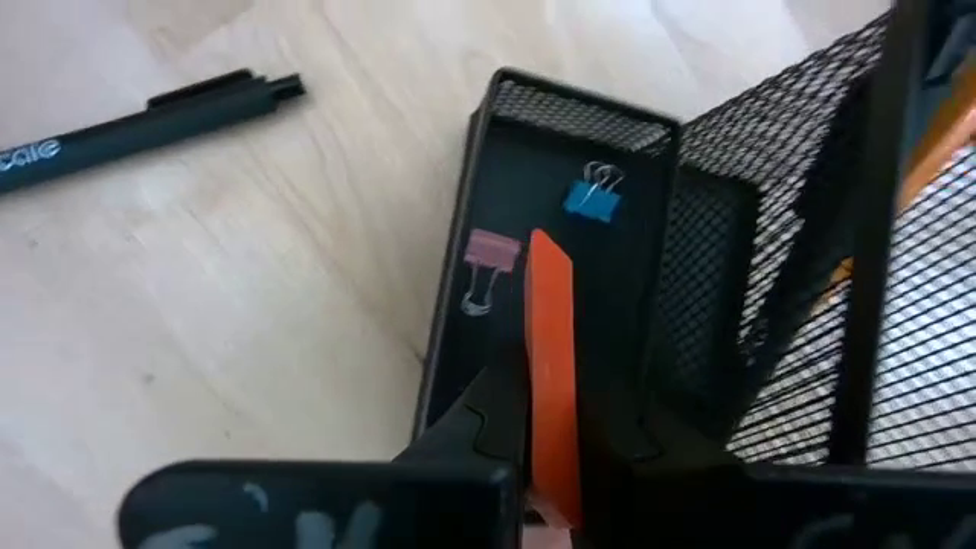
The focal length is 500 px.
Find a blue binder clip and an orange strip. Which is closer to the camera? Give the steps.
Blue binder clip: pixel (590, 200), depth ≈ 16.0 cm
Orange strip: pixel (551, 340), depth ≈ 8.6 cm
Depths: 8.6 < 16.0
Closer: orange strip
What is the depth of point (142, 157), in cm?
13.9
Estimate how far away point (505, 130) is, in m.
0.155
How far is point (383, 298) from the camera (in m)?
0.152
